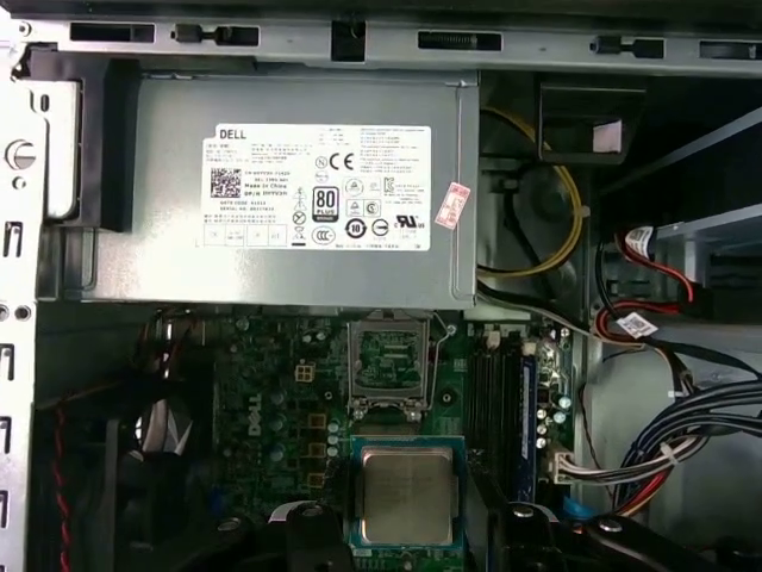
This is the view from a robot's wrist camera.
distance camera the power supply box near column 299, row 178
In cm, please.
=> 15.9
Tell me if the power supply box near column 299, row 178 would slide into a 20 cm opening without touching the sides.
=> yes
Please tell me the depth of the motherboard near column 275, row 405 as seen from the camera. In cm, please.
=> 29.8
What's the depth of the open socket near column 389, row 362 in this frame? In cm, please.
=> 30.0
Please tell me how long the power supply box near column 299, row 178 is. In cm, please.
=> 11.6
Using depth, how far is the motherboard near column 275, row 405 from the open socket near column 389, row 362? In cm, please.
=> 7.7
